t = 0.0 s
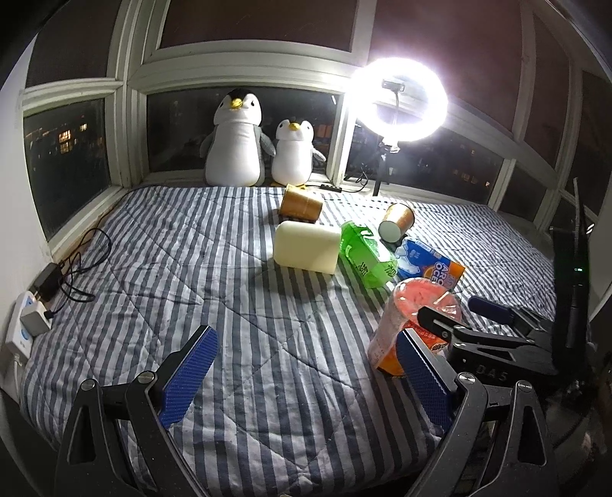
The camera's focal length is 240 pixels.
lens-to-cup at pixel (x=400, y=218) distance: 0.474 m
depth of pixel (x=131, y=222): 0.423 m
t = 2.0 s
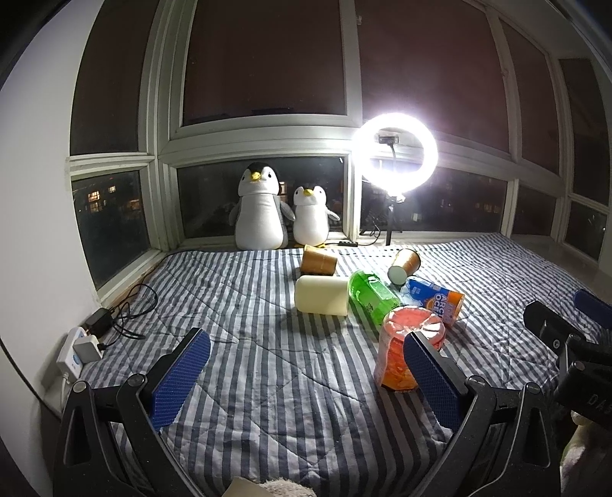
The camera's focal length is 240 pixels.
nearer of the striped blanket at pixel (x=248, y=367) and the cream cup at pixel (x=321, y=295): The striped blanket
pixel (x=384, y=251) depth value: 0.737 m
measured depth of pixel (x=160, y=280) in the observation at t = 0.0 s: 0.309 m
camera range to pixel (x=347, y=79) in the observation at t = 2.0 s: 0.638 m
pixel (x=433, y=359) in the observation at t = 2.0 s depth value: 0.083 m
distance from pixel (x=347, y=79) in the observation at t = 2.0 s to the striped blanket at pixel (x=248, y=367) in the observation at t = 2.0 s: 0.883 m
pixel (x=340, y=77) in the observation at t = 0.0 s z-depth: 0.537 m
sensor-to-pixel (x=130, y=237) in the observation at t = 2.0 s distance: 0.646 m
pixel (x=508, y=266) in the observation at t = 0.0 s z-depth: 0.498 m
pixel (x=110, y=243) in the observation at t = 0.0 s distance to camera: 0.341 m
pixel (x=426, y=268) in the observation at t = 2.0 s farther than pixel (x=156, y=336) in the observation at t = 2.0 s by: 0.255 m
